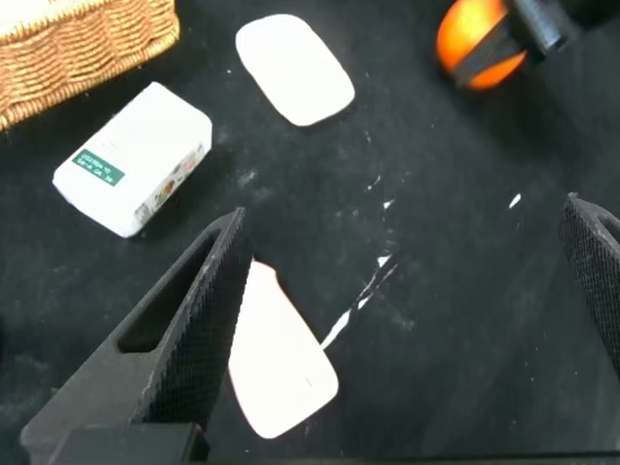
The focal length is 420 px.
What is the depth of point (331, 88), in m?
0.33
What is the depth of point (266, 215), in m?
0.28
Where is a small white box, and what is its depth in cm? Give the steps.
Pixel: (125, 172)
Edge pixels: (86, 213), (185, 102)
Span in the image = √((185 - 86)² + (213 - 102)²) = 149 px
True span ≈ 8.3 cm
Distance from the camera = focal length × true span / span in the image = 420 × 8.3 / 149 = 23.4 cm
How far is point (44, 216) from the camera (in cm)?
23.4
